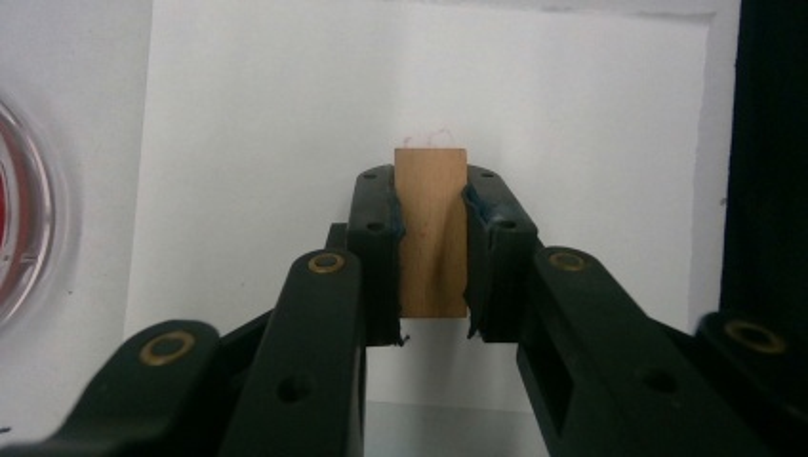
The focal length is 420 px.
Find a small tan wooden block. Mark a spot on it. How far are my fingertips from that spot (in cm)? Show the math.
Where the fingertips would meet: pixel (422, 210), depth ~ 10.8 cm
Small tan wooden block: pixel (429, 168), depth ~ 9.5 cm
Forward = object depth - fingertip depth = 9.5 - 10.8 = -1.3 cm
Right of the fingertips ~ 0.1 cm
Down from the fingertips ~ -0.9 cm
Straight-line distance = sqrt(forward**2 + right**2 + down**2) = sqrt((-1.3)**2 + 0.1**2 + (-0.9)**2) = 1.6 cm
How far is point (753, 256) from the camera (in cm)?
10.9
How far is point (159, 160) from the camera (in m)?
0.109
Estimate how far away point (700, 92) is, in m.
0.109
